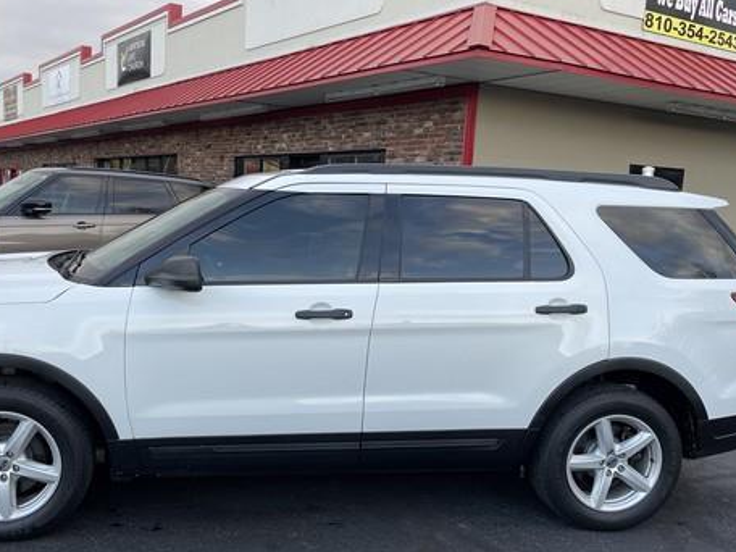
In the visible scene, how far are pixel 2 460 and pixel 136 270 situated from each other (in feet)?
3.49

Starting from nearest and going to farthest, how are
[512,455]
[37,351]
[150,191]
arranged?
1. [37,351]
2. [512,455]
3. [150,191]

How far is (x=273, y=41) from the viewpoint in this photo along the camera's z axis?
1252 centimetres

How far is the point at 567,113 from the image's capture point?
10190 millimetres

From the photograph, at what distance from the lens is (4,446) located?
3.42 m

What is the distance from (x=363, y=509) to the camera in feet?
13.7

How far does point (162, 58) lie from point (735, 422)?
14.9 m

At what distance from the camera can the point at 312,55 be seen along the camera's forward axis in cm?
1100

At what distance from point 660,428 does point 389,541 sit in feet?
5.04

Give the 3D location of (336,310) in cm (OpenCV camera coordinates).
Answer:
(-15, 16, 364)

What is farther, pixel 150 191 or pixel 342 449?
pixel 150 191

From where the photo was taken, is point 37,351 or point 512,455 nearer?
point 37,351

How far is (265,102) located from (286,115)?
0.78m

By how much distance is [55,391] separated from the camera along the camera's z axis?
137 inches

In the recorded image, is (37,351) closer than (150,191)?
Yes

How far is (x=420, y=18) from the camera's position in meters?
9.61

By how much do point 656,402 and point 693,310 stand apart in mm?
517

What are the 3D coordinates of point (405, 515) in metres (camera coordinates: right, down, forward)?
(0.20, 1.28, 4.13)

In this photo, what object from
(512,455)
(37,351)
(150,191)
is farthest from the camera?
(150,191)

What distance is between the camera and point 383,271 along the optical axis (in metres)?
3.79

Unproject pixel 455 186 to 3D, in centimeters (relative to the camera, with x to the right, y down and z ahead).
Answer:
(45, -46, 405)

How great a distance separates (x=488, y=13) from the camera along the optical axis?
8371 mm

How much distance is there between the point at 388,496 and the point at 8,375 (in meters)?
2.15
